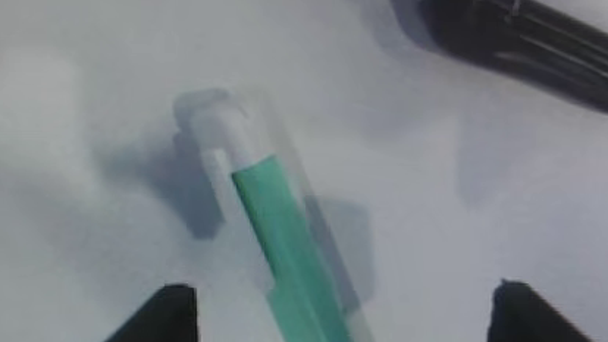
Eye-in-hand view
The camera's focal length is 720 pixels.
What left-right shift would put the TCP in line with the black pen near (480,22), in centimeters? right by 2.6
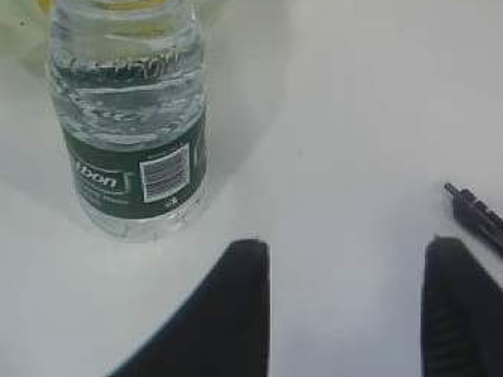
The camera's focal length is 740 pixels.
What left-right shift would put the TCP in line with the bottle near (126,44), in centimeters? left by 7.4
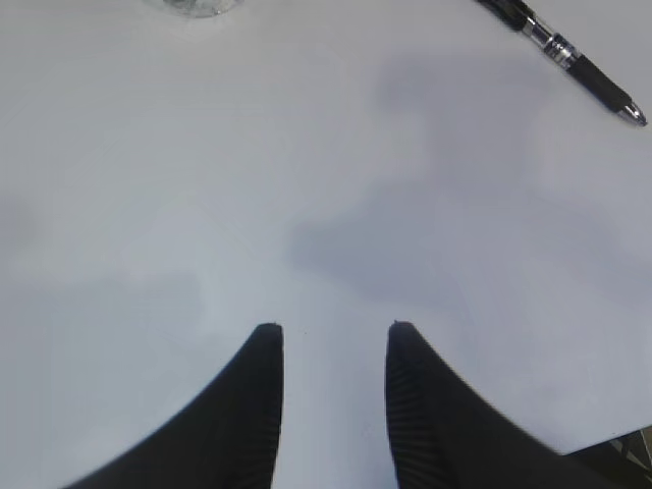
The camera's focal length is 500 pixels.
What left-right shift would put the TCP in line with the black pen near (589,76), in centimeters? right by 14.6
